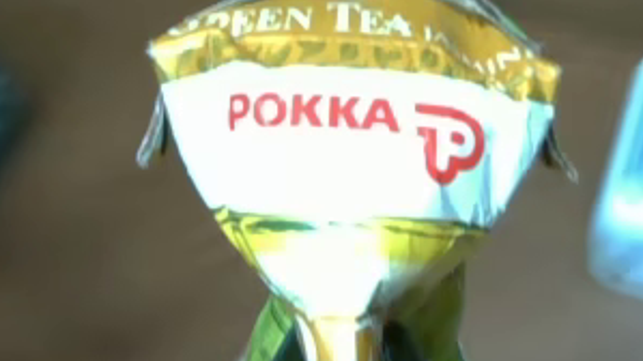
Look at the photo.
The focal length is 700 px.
The estimated depth of the surface at column 162, row 203 from the camera is 56.1 centimetres.
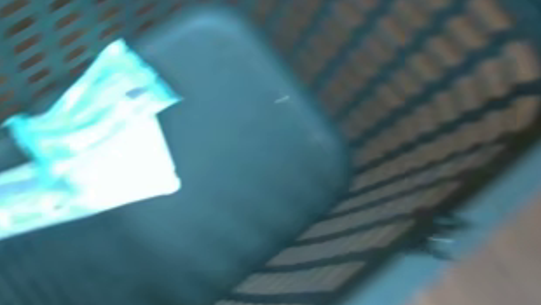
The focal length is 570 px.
The estimated depth of the blue-white packet @ column 81, row 157 from the camera is 45.6 centimetres.
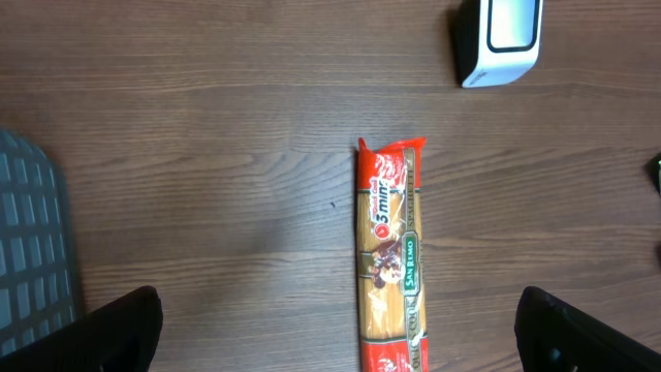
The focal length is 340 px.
The estimated depth of the grey gridded plastic basket @ column 30, row 257 from the camera is 27.6 centimetres.
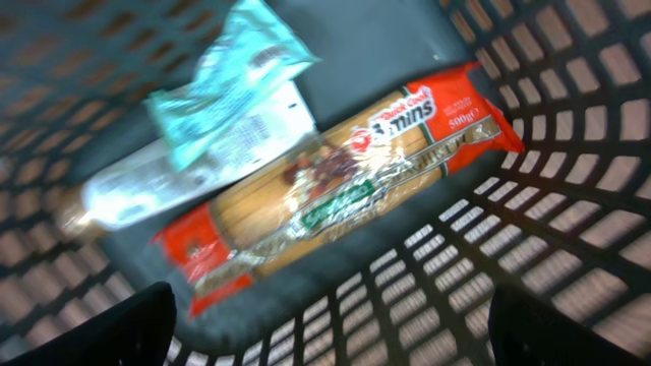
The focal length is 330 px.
The estimated depth of the red pasta packet @ column 336, row 193 from the camera is 26.1 centimetres.
